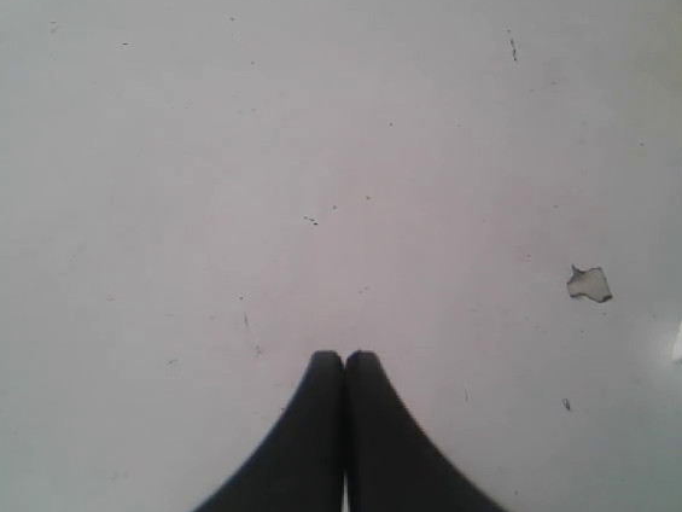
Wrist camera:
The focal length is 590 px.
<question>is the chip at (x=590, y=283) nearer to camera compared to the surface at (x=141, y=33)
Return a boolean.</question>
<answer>True</answer>
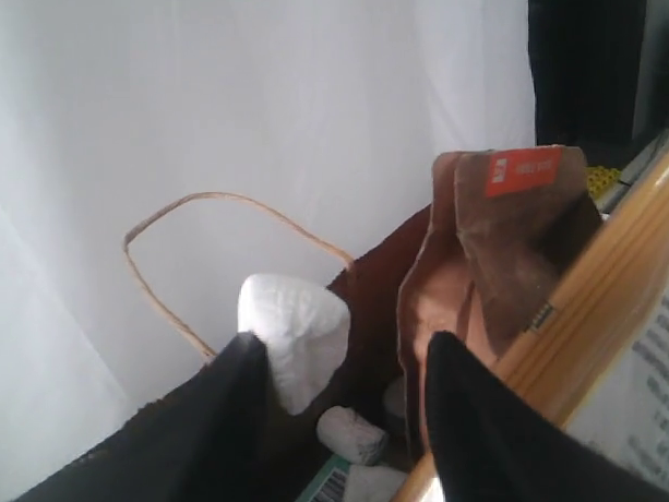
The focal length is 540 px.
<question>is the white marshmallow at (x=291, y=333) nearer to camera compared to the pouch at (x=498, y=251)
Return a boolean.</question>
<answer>True</answer>
